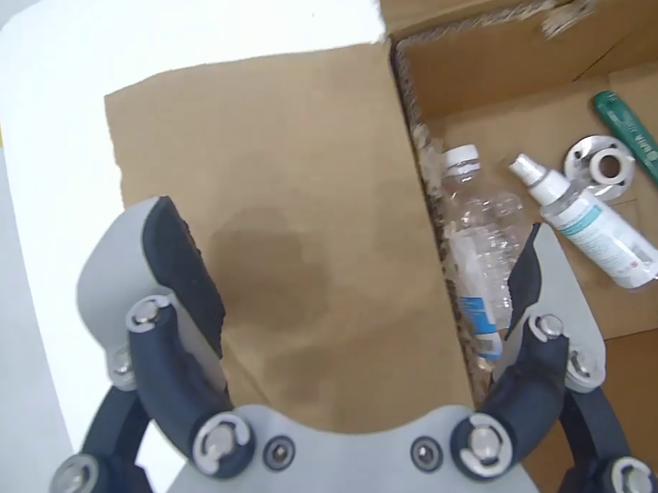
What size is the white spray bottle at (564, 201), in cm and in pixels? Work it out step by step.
Actual size ≈ 13.5 cm
Edges: (515, 158), (652, 279)
Size in the image = √((652 − 515)² + (279 − 158)²) = 183 px
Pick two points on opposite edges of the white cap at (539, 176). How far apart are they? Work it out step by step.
Actual size ≈ 4.4 cm
Edges: (520, 154), (558, 197)
Size in the image = √((558 − 520)² + (197 − 154)²) = 57 px
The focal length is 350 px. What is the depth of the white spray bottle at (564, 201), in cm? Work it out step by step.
Depth = focal length × actual size / size in the image = 350 × 13.5 / 183 = 25.8 cm
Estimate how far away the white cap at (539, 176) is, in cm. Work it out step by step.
Depth = focal length × actual size / size in the image = 350 × 4.4 / 57 = 27.0 cm
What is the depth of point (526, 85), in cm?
26.7
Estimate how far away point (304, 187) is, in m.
0.155
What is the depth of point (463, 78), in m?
0.224
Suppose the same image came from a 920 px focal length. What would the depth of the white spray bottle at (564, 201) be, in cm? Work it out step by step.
Depth = focal length × actual size / size in the image = 920 × 13.5 / 183 = 67.9 cm
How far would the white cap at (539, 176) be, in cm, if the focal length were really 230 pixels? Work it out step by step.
Depth = focal length × actual size / size in the image = 230 × 4.4 / 57 = 17.8 cm
